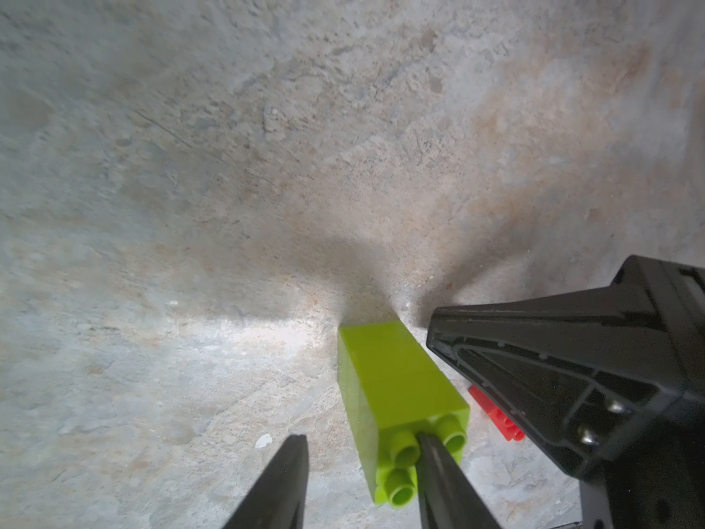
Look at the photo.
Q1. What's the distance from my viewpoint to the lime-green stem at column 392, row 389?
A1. approximately 3.7 inches

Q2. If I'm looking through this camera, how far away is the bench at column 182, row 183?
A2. approximately 4.0 inches

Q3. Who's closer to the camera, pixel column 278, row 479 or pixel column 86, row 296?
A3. pixel column 278, row 479

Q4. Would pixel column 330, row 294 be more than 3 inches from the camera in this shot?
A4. yep

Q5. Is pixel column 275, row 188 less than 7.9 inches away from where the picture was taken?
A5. yep

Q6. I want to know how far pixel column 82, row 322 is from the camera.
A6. approximately 4.2 inches

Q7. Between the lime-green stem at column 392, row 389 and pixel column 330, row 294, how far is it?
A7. approximately 1.8 inches

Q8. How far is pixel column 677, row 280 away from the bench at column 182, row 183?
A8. approximately 7.1 inches

